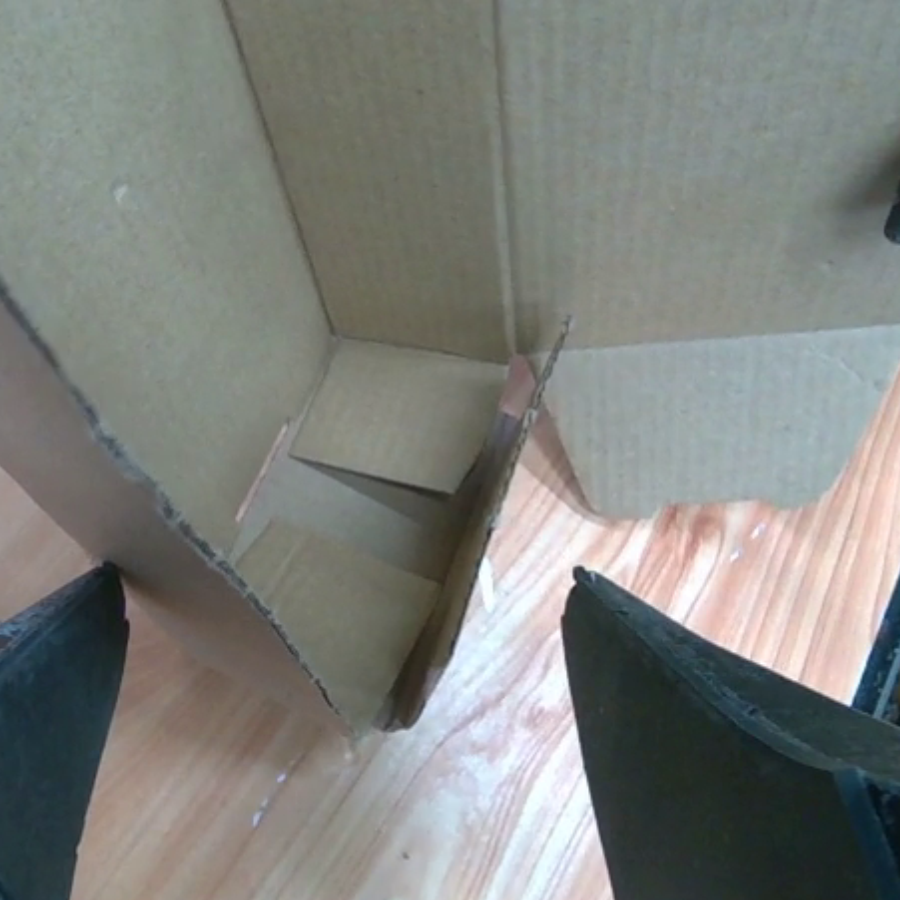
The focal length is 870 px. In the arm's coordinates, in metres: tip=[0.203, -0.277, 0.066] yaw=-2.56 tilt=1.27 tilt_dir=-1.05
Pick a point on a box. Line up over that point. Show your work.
Box: at (206, 228)
Going straight down, the gripper lands at: (306, 642)
Gap right in the image ≈ -0.028 m
Gap up in the image ≈ 0.066 m
Image right, in the arm's axes = (cos(yaw), sin(yaw)) = (cos(-2.56), sin(-2.56)) = (-0.836, -0.549)
Image up, in the arm's axes = (-sin(yaw), cos(yaw)) = (0.549, -0.836)
Move = gap right × image right + gap up × image up = -0.028 × (-0.836, -0.549) + 0.066 × (0.549, -0.836) = (0.060, -0.040) m
Target = tip + move = (0.203, -0.277) + (0.060, -0.040) = (0.263, -0.317) m
Distance to move = √(0.060² + (-0.040)²) = 0.072 m
Lined up before moving (within 0.02 m)? 0.072 ≥ 0.02, so no
